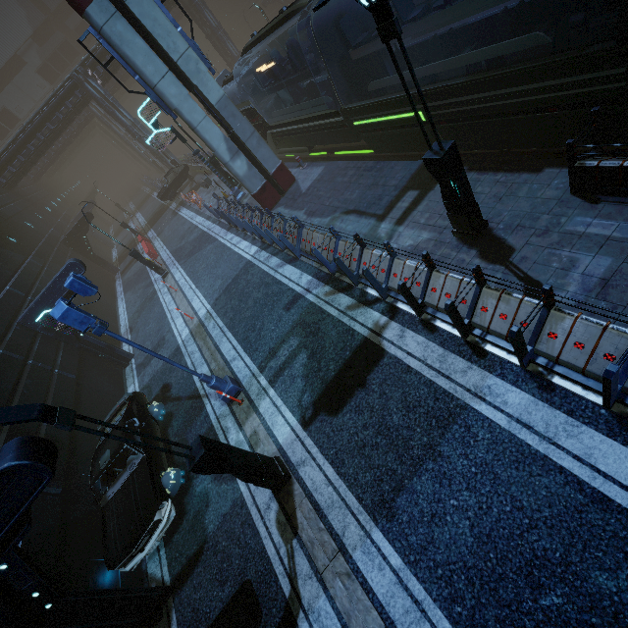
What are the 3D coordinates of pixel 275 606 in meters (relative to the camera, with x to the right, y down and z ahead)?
(-0.75, 5.64, 6.05)

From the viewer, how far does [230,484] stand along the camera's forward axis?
27.2 feet

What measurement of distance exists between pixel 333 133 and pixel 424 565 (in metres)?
14.2

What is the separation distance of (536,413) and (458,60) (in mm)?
8046

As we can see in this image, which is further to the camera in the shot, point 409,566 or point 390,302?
point 390,302

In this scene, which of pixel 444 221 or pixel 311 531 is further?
pixel 444 221

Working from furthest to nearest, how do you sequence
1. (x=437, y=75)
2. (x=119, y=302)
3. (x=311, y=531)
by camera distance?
(x=119, y=302) > (x=437, y=75) > (x=311, y=531)

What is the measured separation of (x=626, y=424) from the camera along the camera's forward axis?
4.50m

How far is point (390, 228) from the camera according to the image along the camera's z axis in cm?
982

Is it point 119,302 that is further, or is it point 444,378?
point 119,302

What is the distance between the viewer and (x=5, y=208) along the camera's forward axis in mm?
25297

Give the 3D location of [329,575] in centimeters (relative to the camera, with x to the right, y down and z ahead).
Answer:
(28, 479, 575)

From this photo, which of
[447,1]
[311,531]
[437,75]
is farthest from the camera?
[437,75]

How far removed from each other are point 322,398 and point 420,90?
22.0 feet

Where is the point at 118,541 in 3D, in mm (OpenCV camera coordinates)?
(-4612, 5352, 7398)

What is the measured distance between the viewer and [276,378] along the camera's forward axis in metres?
9.37

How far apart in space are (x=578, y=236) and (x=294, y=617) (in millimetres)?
9067

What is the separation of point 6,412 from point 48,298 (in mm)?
12581

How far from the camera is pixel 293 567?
20.4 feet

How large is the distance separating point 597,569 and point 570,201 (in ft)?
21.6

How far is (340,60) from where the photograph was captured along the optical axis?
10562 millimetres

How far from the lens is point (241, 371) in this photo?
1055 cm

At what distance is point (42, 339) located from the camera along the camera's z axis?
13.9 metres
